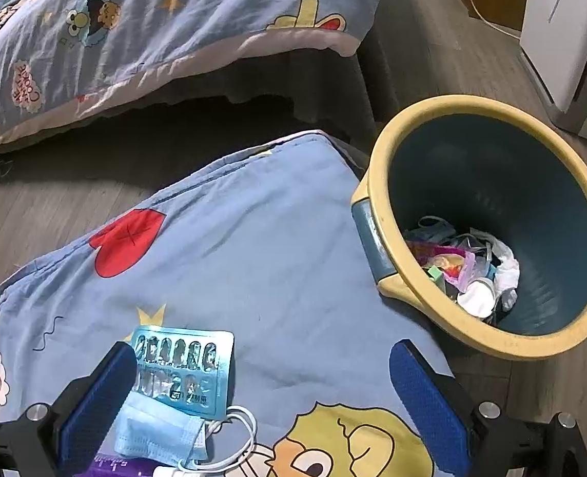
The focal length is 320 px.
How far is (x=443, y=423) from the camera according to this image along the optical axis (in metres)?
0.07

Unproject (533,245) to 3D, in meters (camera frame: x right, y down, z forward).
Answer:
(0.314, 0.002, 0.324)

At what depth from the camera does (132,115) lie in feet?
2.64

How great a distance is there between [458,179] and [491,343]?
0.814 ft

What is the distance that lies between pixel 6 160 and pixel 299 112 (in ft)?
4.59

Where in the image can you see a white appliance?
(585, 26)

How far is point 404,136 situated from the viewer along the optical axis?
271 mm

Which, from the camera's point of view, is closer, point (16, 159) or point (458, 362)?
point (458, 362)

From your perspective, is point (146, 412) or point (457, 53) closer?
point (146, 412)

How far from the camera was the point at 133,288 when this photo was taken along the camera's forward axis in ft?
0.87

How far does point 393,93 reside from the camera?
0.48m

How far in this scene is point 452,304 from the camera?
0.613 feet

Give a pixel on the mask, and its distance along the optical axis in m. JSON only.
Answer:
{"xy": [158, 429], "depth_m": 0.182}

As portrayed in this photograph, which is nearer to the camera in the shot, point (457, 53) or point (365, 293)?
point (365, 293)

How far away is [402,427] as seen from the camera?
178 mm

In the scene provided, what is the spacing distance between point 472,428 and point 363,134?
1.641 feet

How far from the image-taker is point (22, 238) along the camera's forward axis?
685 millimetres

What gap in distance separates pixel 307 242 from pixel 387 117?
0.36m

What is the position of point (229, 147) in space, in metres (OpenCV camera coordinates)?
(-0.137, -0.201, 0.665)

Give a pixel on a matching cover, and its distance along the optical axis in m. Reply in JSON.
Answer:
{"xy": [163, 16], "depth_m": 0.353}

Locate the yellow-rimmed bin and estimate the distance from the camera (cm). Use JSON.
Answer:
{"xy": [497, 226], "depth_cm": 37.8}
